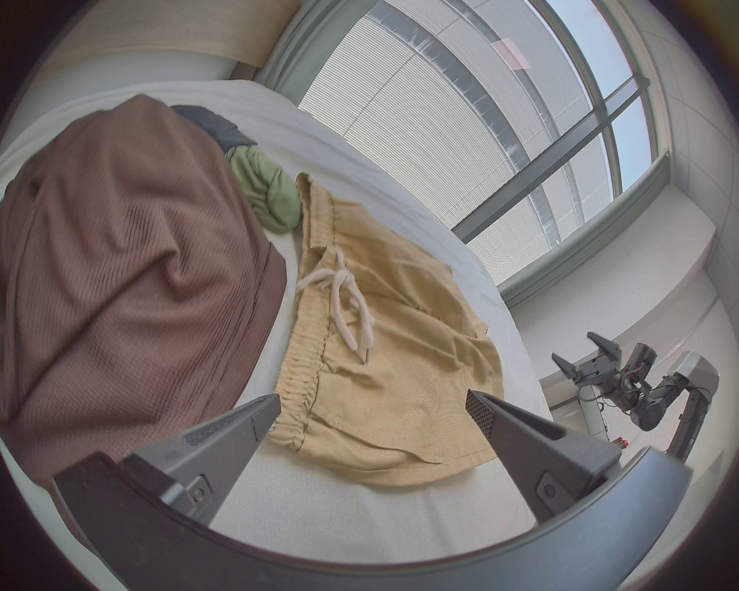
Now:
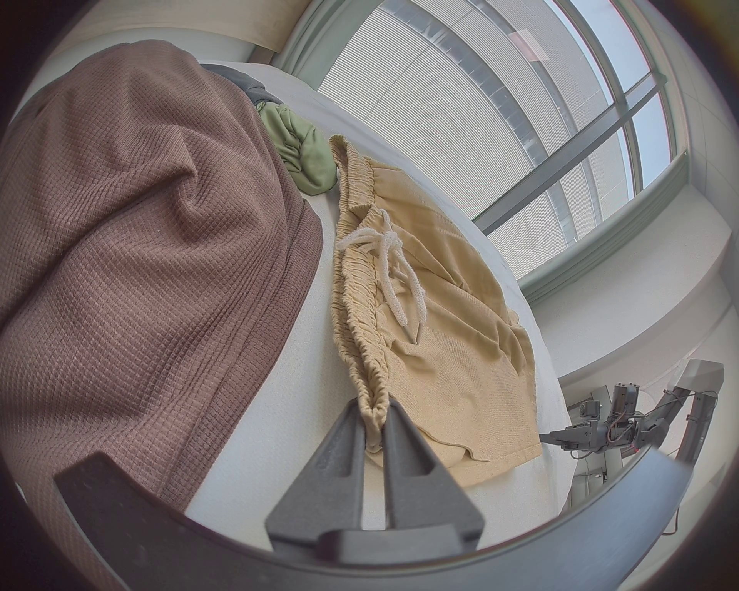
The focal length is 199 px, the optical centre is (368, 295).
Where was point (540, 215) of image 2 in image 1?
[523, 219]
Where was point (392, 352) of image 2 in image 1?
[336, 375]
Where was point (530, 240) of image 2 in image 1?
[512, 245]
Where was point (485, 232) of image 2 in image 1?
[465, 239]
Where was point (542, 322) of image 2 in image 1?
[526, 322]
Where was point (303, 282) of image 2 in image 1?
[268, 320]
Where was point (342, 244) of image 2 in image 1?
[301, 285]
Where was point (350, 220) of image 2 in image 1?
[311, 258]
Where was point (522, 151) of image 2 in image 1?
[505, 157]
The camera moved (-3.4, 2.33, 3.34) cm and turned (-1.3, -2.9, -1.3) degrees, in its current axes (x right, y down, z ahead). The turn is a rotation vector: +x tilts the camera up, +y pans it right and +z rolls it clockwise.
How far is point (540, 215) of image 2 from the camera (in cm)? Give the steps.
In image 1: (523, 219)
Lens distortion: too large to triangulate
Depth by eye ≈ 111.2 cm
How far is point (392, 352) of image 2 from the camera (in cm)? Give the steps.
In image 1: (336, 375)
Lens distortion: small
Corrected for the turn = (336, 375) rotated by (1.3, 2.9, 1.3) degrees = (345, 369)
Disparity in x = 345 − 392 = -47 px
Pixels from centre = 345 − 368 = -23 px
Depth = (focal length × move right − pixels from centre × move ahead) / disparity = (199 × (-3.4) − (-23) × 3.34) / (-47) = (-676.6 − (-76.82)) / (-47) = -599.78 / (-47) = 12.8 cm
